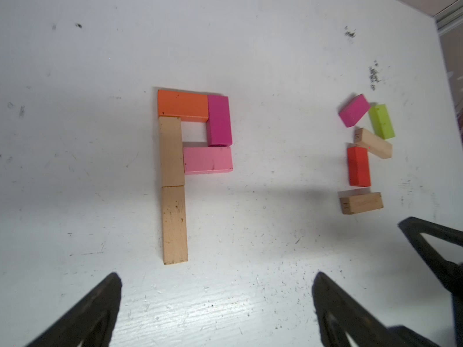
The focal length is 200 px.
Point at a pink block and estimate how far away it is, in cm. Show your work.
Position in the image: (207, 160)
Edge pixels: (183, 161), (232, 157)
Size in pixels = sqrt((232 - 183)^2 + (161 - 157)^2) = 49 px
True size: about 5.9 cm
Distance = focal length * true size / size in pixels = 200 * 5.9 / 49 = 24.1 cm
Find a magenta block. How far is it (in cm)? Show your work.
Position in the image: (219, 120)
Edge pixels: (215, 95), (220, 146)
Size in pixels = sqrt((220 - 215)^2 + (146 - 95)^2) = 51 px
True size: about 6.2 cm
Distance = focal length * true size / size in pixels = 200 * 6.2 / 51 = 24.3 cm
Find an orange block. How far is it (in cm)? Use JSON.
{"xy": [182, 103], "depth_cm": 23.2}
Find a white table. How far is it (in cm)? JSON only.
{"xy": [27, 181], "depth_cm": 18.5}
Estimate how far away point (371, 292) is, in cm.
30.2
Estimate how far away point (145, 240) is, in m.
0.21
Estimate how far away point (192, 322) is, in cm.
21.3
